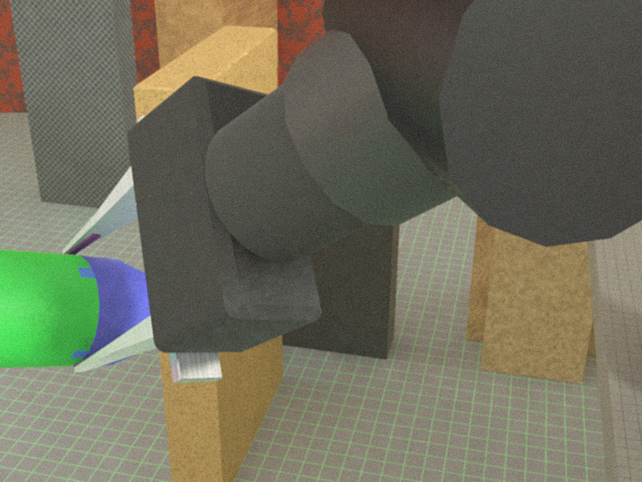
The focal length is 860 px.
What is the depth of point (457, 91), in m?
0.216
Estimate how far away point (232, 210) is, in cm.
32.5
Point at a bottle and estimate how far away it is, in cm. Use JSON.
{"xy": [65, 307], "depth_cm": 43.1}
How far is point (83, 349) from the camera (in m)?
0.445
